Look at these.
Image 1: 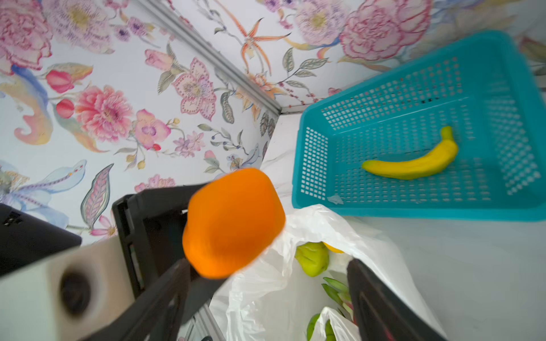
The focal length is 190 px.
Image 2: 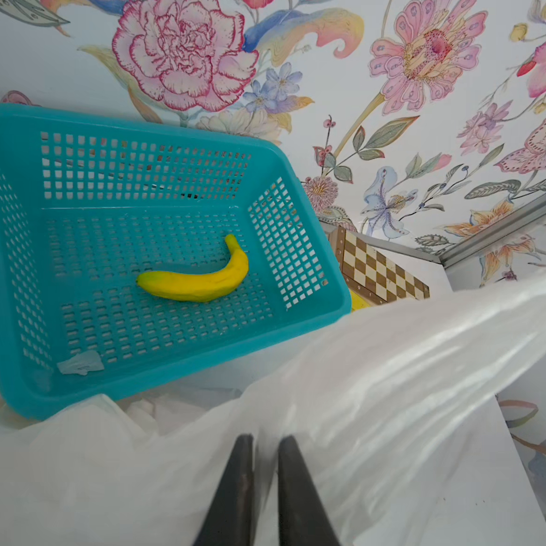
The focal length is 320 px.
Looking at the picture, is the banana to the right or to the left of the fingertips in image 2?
left
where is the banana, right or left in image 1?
right
